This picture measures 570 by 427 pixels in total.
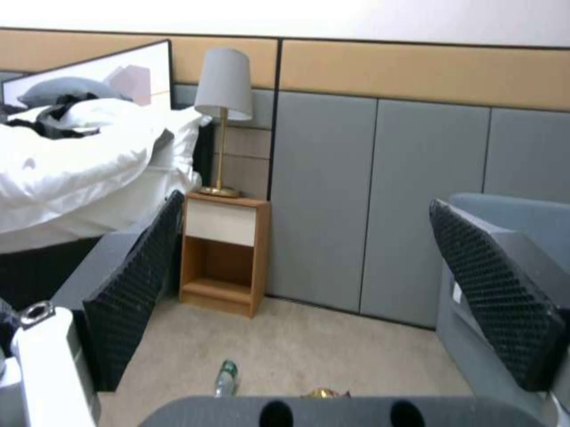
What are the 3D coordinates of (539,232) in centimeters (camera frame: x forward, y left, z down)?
(122.9, -107.8, 5.7)

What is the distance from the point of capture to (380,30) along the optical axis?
158.6cm

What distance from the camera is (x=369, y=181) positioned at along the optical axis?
1584 millimetres

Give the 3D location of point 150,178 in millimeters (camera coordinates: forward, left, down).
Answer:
(1206, 564, -114)

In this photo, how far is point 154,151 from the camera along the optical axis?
1.291 metres

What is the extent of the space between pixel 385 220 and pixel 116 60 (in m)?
1.728

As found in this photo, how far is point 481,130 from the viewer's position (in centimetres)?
147.6

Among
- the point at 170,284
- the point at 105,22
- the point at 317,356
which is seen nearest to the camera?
the point at 317,356

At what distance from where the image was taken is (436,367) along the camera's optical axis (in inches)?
47.89

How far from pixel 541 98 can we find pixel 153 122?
72.81 inches

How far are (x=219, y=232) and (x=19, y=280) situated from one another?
0.756 m

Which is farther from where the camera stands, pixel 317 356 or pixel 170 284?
pixel 170 284

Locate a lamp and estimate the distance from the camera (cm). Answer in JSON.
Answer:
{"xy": [222, 107], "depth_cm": 143.7}

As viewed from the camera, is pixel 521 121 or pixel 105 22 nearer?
pixel 521 121

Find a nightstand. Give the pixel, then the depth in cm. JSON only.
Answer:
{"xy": [224, 254], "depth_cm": 168.3}

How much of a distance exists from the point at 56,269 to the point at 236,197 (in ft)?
2.626

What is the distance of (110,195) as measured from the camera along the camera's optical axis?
0.997 metres

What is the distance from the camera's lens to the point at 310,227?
5.418 feet

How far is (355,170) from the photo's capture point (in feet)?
5.232
